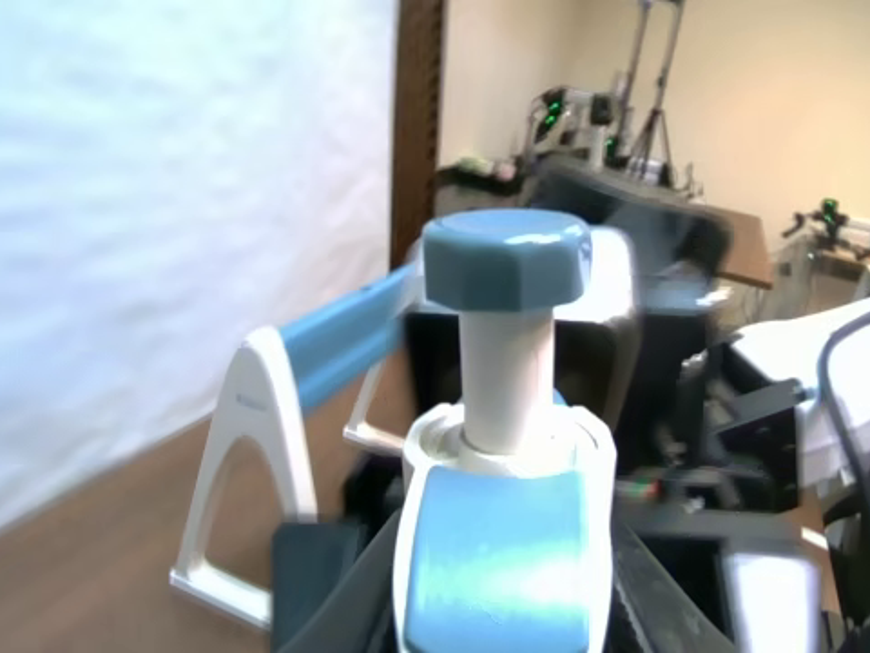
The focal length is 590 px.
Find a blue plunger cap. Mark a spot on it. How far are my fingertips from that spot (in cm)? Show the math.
Where the fingertips would meet: pixel (491, 547), depth ≈ 9.6 cm
Blue plunger cap: pixel (502, 258), depth ≈ 6.6 cm
Forward = object depth - fingertip depth = 6.6 - 9.6 = -3.0 cm
Right of the fingertips ≈ 0.1 cm
Down from the fingertips ≈ -4.4 cm
Distance = sqrt(forward^2 + right^2 + down^2) = sqrt((-3.0)^2 + 0.1^2 + (-4.4)^2) = 5.3 cm
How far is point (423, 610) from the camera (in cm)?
6.7
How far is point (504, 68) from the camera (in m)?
2.737
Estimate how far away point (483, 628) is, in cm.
6.6
